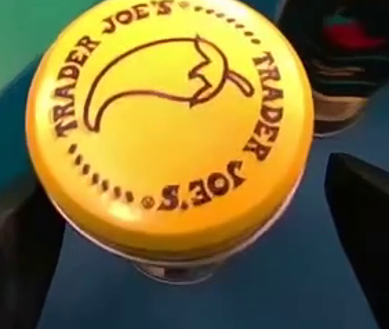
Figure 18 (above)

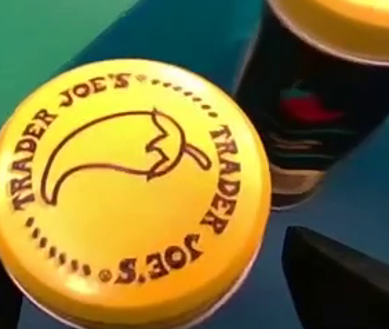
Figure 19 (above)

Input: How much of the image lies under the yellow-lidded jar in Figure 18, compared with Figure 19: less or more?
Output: More.
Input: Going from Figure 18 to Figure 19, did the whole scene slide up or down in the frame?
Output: Down.
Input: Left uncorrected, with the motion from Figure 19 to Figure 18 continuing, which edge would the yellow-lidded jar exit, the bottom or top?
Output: Top.
